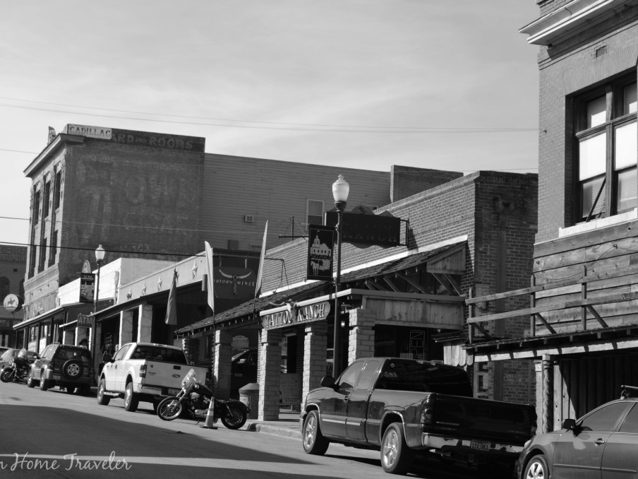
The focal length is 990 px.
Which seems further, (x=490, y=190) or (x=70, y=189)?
(x=70, y=189)

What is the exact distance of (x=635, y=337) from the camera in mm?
13794

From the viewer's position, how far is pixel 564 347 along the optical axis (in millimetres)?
15448

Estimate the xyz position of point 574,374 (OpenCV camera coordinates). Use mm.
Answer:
(4615, 2445, 17966)

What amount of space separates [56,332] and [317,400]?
44.4 metres

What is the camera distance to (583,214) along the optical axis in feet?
58.2

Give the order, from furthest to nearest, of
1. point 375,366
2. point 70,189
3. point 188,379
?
point 70,189 > point 188,379 > point 375,366

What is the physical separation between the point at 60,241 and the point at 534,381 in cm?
3892

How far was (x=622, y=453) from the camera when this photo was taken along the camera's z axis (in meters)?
10.5

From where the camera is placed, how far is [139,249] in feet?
180

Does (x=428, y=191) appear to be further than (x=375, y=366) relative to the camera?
Yes

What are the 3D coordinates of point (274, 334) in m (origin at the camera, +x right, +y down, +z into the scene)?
(-1.15, 2.48, 25.95)

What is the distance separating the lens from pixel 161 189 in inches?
2179

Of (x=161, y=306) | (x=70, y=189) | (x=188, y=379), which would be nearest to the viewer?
(x=188, y=379)

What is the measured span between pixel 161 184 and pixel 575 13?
39.9 m

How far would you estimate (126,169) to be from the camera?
5516cm

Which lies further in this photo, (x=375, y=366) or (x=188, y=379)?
(x=188, y=379)

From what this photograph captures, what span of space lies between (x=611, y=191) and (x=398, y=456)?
628 centimetres

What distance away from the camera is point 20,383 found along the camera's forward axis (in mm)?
37905

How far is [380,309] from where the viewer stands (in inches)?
831

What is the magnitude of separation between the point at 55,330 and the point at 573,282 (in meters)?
47.6

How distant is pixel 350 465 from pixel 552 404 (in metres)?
3.86

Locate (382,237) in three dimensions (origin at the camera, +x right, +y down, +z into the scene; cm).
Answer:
(158, -4, 2483)
